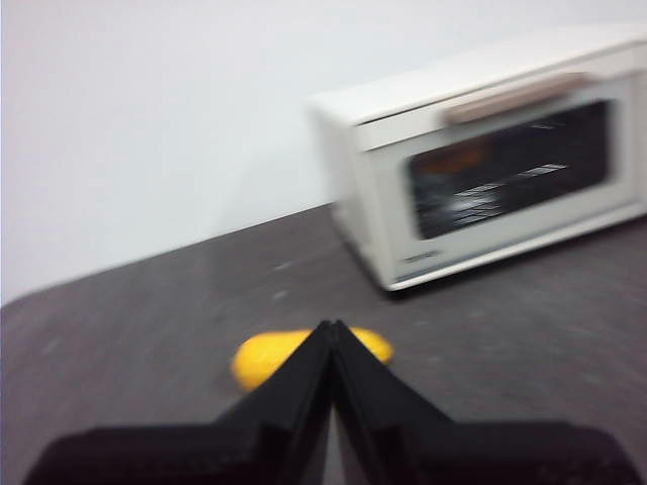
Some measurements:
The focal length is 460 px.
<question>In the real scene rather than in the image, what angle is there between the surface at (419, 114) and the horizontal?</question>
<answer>87 deg</answer>
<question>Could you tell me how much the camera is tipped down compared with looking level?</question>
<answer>25 deg</answer>
